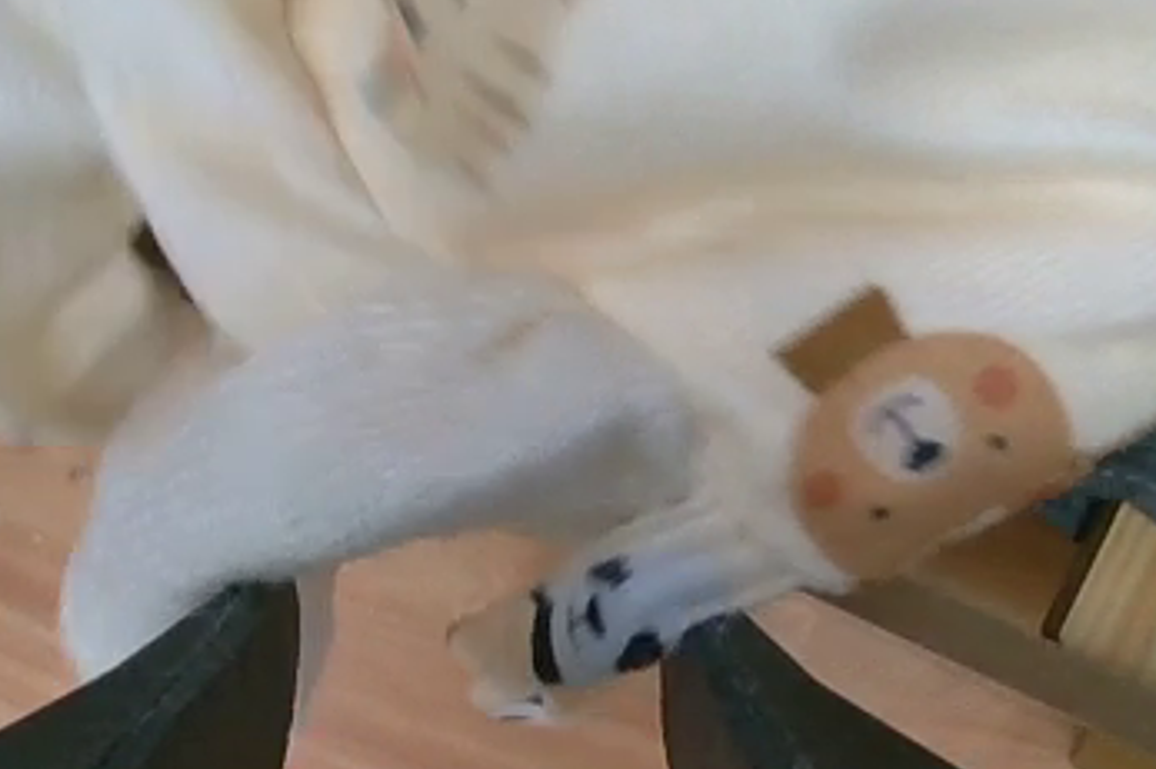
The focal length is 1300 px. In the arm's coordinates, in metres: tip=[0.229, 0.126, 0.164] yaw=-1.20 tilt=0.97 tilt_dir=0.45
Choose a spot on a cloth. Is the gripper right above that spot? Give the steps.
Cloth: at (891, 144)
Going straight down, the gripper lands at: (575, 585)
Offset right in the image ≈ 0.044 m
Offset up in the image ≈ 0.045 m
Image right, in the arm's axes = (cos(yaw), sin(yaw)) = (cos(-1.20), sin(-1.20)) = (0.362, -0.932)
Image up, in the arm's axes = (-sin(yaw), cos(yaw)) = (0.932, 0.362)
Move = offset right × image right + offset up × image up = 0.044 × (0.362, -0.932) + 0.045 × (0.932, 0.362) = (0.058, -0.025) m
New position = tip + move = (0.229, 0.126) + (0.058, -0.025) = (0.287, 0.101) m
Length of the move = √(0.058² + (-0.025)²) = 0.063 m
Lined up (within 0.02 m)? 0.063 ≥ 0.02, so no
